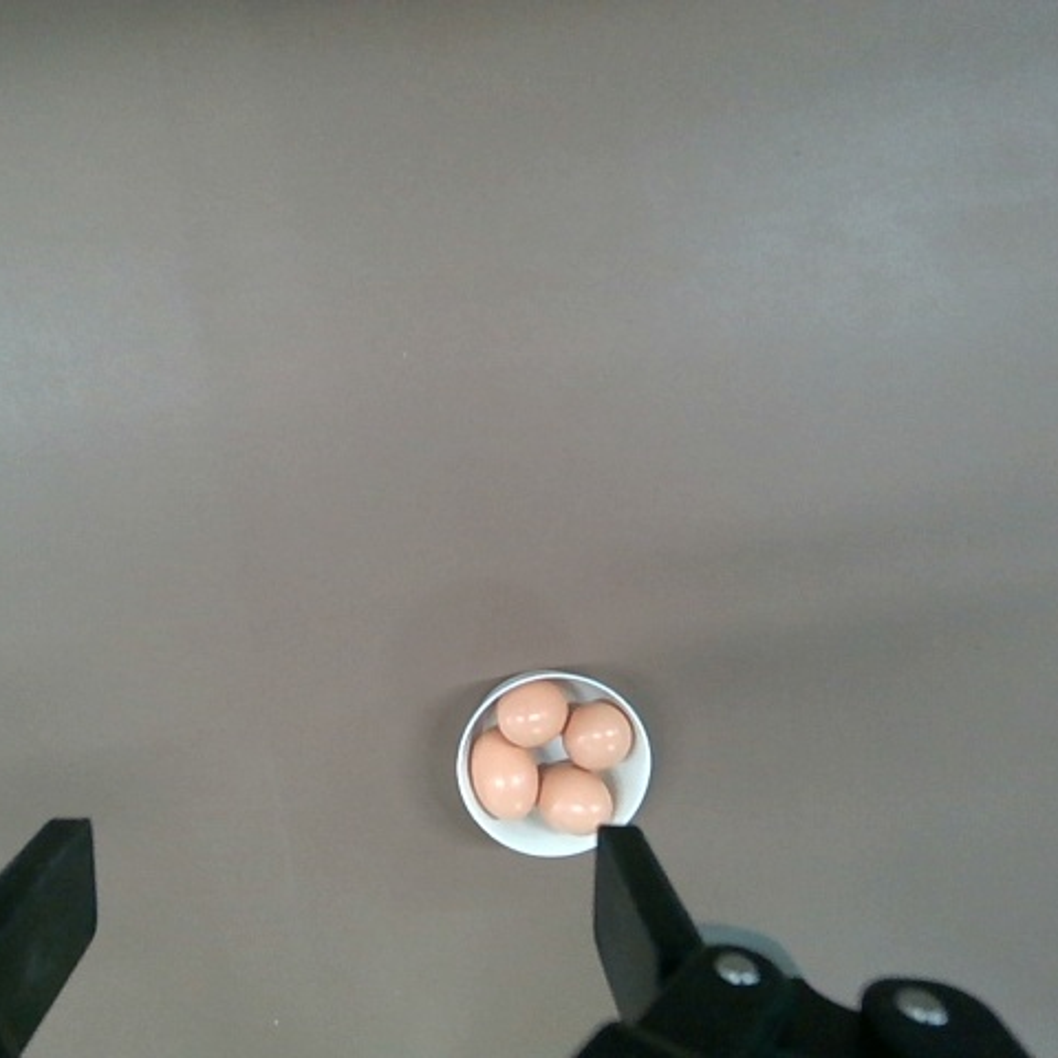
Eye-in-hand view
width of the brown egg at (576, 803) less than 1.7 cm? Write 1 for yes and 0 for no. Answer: 0
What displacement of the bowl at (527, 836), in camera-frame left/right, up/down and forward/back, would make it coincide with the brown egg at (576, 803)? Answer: 2.7 cm to the right, 2.5 cm up, 1.5 cm back
